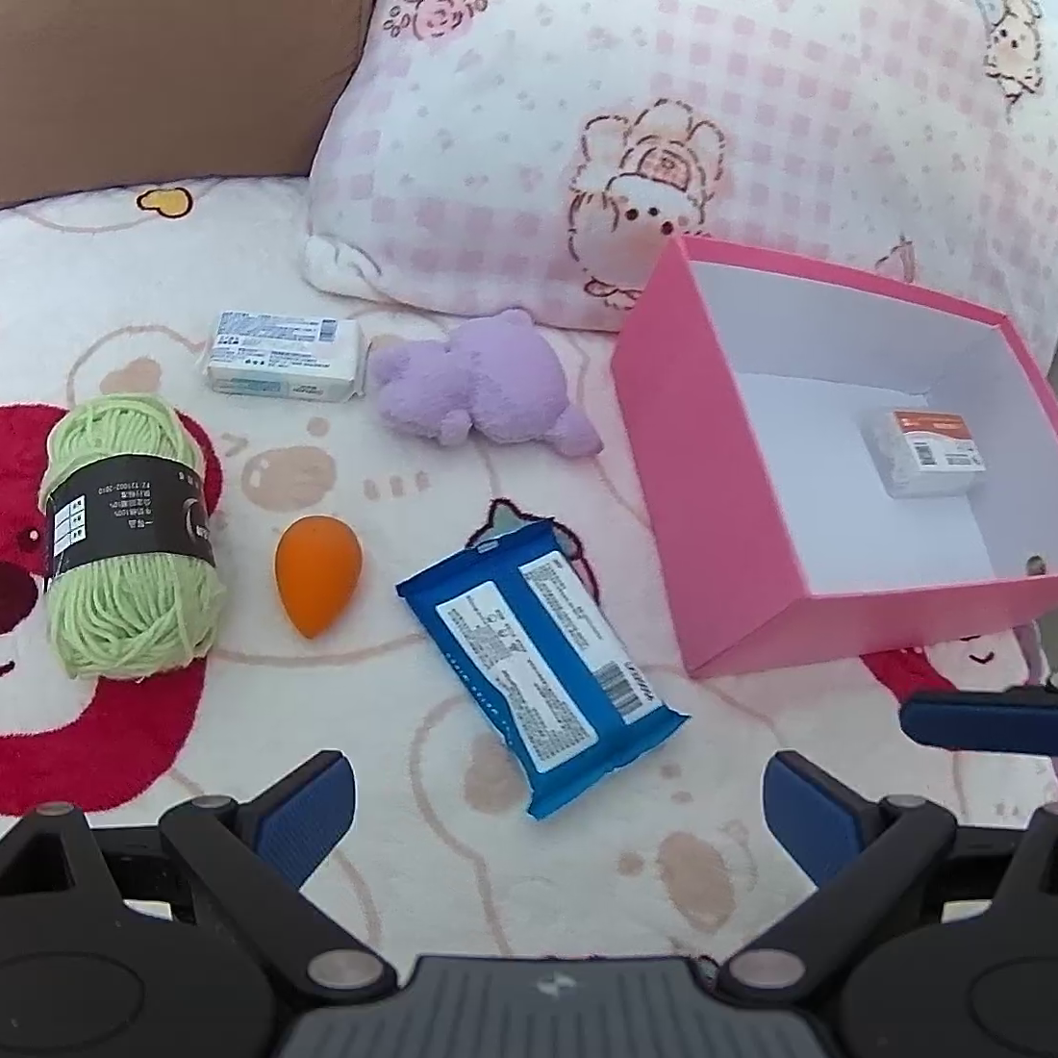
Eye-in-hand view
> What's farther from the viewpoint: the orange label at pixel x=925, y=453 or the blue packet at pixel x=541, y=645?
the orange label
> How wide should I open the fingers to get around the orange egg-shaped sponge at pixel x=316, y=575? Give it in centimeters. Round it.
4cm
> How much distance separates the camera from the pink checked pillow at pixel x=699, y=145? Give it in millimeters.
375mm
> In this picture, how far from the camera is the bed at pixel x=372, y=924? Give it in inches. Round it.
11in
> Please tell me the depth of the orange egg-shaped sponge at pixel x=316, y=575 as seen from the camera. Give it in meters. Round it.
0.30m
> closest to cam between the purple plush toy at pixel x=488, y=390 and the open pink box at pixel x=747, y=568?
the open pink box
